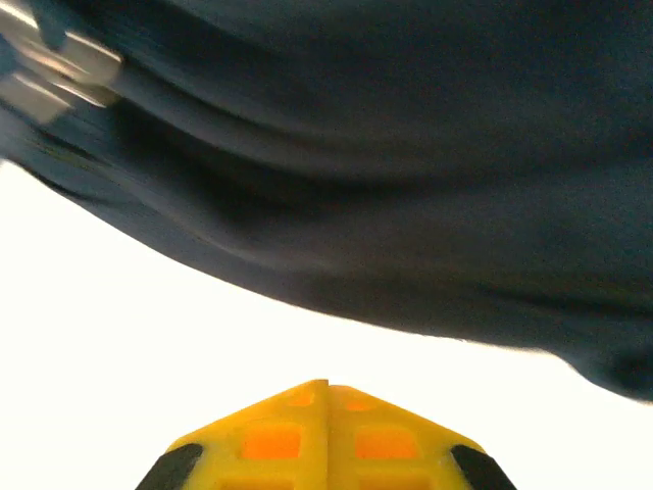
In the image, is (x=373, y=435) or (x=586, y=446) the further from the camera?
(x=586, y=446)

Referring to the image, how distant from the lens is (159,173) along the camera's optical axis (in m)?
0.133

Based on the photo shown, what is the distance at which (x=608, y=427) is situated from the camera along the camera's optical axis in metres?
0.138

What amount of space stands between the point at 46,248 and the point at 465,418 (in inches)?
6.76

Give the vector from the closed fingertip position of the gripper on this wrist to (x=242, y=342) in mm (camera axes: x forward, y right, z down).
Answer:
(59, -34, 2)

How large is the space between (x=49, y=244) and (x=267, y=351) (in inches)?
3.69

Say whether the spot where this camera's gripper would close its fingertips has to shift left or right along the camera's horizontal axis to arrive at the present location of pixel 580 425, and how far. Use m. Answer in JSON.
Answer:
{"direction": "right", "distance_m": 0.088}

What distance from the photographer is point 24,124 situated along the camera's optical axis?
0.449 feet

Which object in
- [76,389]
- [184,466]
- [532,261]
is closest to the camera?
[184,466]

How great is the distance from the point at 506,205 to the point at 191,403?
0.142 metres

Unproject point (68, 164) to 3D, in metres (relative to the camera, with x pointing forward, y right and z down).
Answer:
(0.141, -0.093, -0.029)

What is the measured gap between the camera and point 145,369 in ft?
0.534

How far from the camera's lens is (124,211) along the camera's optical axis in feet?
0.479

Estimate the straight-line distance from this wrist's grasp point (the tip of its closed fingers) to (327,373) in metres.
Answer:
0.058

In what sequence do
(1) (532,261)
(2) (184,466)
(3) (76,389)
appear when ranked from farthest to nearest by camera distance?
(3) (76,389) > (1) (532,261) > (2) (184,466)

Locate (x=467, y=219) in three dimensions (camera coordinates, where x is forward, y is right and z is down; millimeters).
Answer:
(121, 42, -8)

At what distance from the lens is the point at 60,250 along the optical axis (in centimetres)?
15.2

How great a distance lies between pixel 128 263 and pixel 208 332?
0.040m

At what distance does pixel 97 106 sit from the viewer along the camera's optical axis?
0.433 feet

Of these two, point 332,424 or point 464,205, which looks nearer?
point 332,424

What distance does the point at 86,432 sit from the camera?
6.94 inches

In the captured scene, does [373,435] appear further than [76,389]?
No

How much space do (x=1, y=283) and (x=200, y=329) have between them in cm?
8.5

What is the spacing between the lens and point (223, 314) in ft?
0.494

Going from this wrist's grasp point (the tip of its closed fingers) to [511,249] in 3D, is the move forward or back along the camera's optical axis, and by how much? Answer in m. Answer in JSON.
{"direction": "forward", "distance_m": 0.027}

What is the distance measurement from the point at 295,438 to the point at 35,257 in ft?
0.462

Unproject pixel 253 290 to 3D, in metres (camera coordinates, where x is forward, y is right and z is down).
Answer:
(0.145, -0.027, 0.017)
